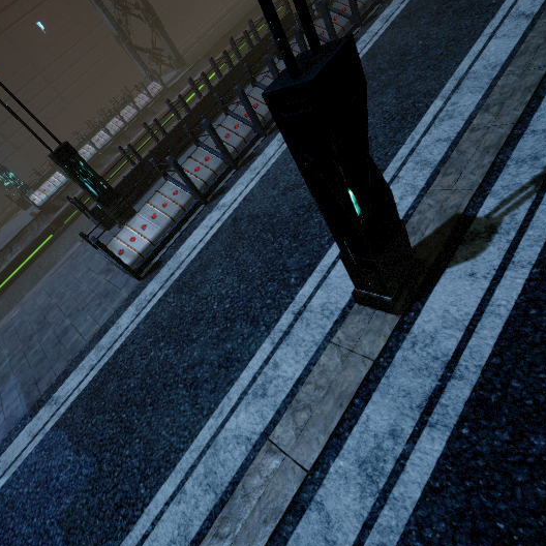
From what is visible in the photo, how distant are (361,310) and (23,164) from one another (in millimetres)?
34797

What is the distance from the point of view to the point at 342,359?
356 cm

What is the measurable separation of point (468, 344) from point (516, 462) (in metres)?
0.99

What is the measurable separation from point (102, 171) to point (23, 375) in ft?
45.6

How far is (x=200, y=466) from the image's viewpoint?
350 cm

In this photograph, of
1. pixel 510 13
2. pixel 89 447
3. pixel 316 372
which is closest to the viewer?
pixel 316 372

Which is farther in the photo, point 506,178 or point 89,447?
point 89,447

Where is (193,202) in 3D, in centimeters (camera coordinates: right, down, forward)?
(-187, -163, 776)

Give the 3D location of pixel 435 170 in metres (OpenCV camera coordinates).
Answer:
(2.25, -1.41, 4.88)

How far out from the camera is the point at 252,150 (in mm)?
8331

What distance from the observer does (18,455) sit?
5120 millimetres

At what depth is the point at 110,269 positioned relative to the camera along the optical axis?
8.12 meters

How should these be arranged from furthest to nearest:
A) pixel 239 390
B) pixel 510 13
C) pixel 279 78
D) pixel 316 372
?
pixel 510 13 > pixel 239 390 > pixel 316 372 > pixel 279 78

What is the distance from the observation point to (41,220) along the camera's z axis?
1760cm

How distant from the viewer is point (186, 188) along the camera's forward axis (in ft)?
25.3

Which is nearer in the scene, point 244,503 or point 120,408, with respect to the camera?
point 244,503

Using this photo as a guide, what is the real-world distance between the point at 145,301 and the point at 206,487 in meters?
3.89

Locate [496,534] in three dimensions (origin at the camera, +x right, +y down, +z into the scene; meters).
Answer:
(1.51, 1.77, 2.22)

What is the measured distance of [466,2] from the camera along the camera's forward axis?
25.5 ft

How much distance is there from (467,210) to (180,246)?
520 centimetres

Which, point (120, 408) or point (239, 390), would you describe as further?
point (120, 408)

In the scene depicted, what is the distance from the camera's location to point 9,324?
9170 mm

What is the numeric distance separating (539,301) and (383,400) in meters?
1.63
